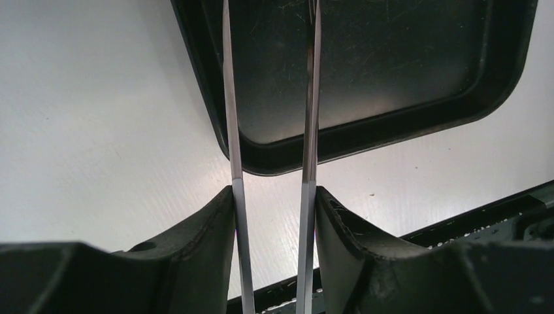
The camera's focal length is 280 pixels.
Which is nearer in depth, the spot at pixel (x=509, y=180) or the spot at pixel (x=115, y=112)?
spot at pixel (x=115, y=112)

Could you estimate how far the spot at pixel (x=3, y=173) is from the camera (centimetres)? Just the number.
20.6

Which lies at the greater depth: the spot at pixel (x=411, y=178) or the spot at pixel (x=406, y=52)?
spot at pixel (x=411, y=178)

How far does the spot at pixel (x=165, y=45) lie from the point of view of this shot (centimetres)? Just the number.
18.8

